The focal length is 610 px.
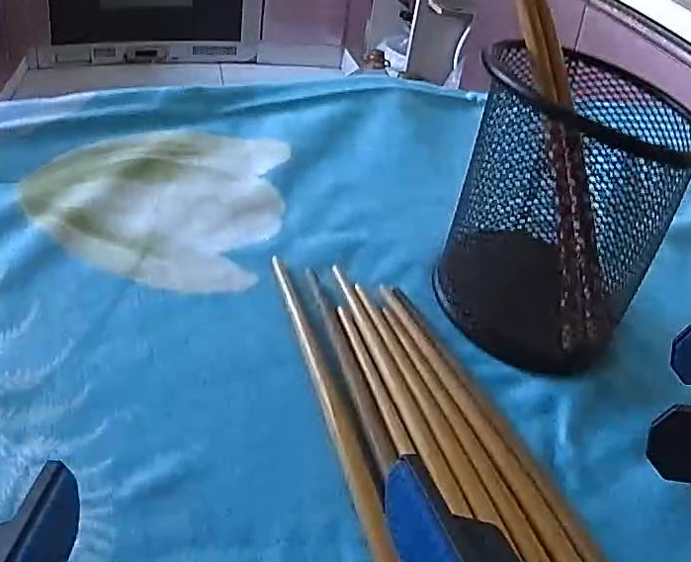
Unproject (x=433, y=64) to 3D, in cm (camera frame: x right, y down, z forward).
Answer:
(27.1, -61.9, 167.8)

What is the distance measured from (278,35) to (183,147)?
86.49 inches

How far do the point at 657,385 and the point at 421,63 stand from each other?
1630 mm

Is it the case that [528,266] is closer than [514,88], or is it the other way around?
[514,88]

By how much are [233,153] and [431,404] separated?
17.0cm

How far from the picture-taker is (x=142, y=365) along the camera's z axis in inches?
7.48

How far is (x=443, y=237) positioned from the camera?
10.90 inches

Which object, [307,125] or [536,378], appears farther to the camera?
[307,125]

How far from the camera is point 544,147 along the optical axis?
7.07 inches

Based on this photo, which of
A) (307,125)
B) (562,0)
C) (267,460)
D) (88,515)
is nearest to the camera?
(88,515)

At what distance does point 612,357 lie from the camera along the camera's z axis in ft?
0.77

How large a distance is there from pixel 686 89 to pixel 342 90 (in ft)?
1.98

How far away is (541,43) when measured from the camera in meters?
0.21

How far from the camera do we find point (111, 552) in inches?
5.48

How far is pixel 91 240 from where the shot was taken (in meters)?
0.23

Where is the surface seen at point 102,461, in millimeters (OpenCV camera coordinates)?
(-69, 52, 159)

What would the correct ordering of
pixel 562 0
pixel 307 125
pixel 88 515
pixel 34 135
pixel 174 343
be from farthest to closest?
pixel 562 0, pixel 307 125, pixel 34 135, pixel 174 343, pixel 88 515

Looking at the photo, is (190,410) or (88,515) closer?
(88,515)

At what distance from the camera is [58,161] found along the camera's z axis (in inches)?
10.64

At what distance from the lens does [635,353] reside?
0.24m

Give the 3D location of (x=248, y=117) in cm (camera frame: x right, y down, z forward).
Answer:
(-5.3, -9.3, 33.5)

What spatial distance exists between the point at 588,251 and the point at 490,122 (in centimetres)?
5.4

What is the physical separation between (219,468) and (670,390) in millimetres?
183
